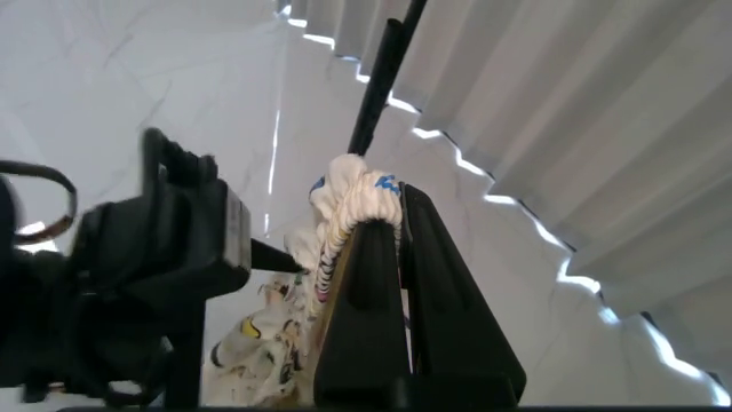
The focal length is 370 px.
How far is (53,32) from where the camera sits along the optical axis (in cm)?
133.0

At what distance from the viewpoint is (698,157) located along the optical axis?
93.5 cm

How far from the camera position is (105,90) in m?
1.245

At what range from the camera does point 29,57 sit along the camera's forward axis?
1.237m

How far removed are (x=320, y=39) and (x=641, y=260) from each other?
1.549 metres

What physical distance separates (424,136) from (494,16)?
516 millimetres

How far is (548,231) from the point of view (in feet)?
4.603

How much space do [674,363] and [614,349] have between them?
21.9cm

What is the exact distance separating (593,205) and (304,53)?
130.8 centimetres

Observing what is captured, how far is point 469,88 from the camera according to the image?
1387 millimetres

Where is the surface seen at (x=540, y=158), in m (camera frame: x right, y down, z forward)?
(0.605, -0.162, 1.270)

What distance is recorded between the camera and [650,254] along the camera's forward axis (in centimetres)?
111.8

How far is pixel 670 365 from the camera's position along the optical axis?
1.212m

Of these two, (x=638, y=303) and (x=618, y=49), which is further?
(x=638, y=303)

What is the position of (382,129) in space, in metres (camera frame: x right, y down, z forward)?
(0.073, -0.308, 1.509)

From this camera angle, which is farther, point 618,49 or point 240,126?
point 240,126

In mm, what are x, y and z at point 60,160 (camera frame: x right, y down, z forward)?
(-886, -130, 1063)

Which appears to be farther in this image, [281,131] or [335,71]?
[335,71]

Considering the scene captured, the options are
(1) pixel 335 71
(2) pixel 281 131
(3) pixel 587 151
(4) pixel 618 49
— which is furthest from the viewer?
(1) pixel 335 71

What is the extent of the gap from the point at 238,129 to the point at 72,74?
58.1 cm

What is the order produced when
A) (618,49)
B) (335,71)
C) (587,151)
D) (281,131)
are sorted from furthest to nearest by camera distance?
(335,71), (281,131), (587,151), (618,49)

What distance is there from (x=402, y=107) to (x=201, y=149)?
0.836 metres

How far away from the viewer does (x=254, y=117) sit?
53.69 inches
